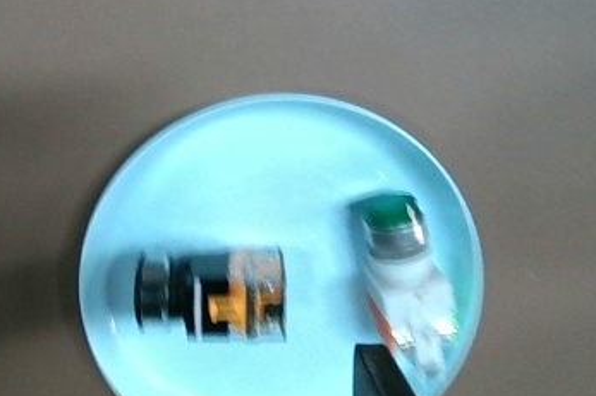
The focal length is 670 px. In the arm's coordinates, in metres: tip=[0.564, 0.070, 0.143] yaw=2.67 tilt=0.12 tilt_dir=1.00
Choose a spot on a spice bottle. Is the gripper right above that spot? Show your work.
Spice bottle: pixel (212, 294)
Where the gripper would land: (184, 177)
Gap right in the picture: about 0.012 m
Gap up in the picture: about -0.043 m
Picture right, in the arm's axes = (cos(yaw), sin(yaw)) = (cos(2.67), sin(2.67)) = (-0.891, 0.454)
Picture up, in the arm's axes = (-sin(yaw), cos(yaw)) = (-0.454, -0.891)
Move = gap right * picture right + gap up * picture up = 0.012 * (-0.891, 0.454) + (-0.043) * (-0.454, -0.891) = (0.009, 0.044) m
Target = tip + move = (0.564, 0.070) + (0.009, 0.044) = (0.573, 0.114) m
Distance to move = sqrt(0.009^2 + 0.044^2) = 0.045 m
Lined up (within 0.02 m)? 0.045 >= 0.02, so no
